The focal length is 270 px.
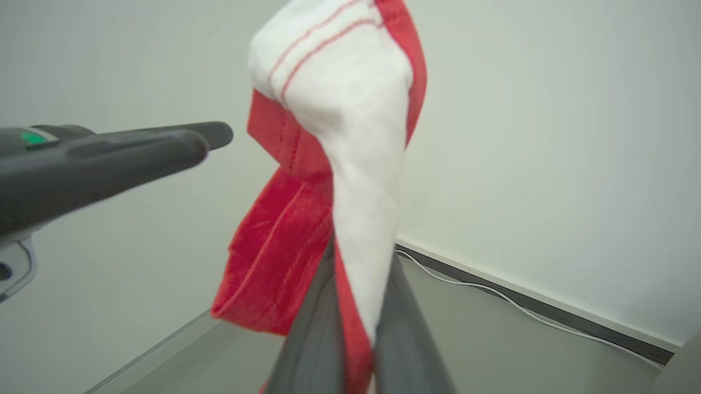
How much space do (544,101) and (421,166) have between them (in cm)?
27.4

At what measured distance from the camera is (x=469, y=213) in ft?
2.161

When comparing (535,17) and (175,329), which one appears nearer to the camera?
(535,17)

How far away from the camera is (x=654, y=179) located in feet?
1.329

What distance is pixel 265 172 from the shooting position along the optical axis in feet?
2.086

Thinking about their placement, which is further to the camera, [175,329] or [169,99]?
[175,329]

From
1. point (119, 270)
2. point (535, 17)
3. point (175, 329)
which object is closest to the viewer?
point (535, 17)

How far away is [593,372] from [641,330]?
12.1 cm

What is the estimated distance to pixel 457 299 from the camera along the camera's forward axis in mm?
682

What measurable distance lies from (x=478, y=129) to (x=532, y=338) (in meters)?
0.463

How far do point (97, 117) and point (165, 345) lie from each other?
48.4 cm

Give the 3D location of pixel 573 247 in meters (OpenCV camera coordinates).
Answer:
(0.440, 0.102, 0.522)

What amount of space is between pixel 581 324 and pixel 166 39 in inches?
39.01

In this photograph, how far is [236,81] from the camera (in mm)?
555

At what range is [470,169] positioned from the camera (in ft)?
2.030

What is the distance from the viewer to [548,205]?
52.9cm

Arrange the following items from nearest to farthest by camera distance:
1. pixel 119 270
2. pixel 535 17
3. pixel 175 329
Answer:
pixel 535 17 < pixel 119 270 < pixel 175 329

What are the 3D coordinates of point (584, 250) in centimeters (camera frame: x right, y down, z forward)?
(45.2, 10.8, 51.0)

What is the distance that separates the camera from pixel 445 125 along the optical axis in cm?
61.4

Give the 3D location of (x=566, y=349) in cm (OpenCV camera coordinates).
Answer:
(44.1, 31.6, 53.2)

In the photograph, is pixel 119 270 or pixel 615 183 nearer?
pixel 615 183

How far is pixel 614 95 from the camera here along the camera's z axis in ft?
1.337

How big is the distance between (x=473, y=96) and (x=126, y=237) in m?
0.748
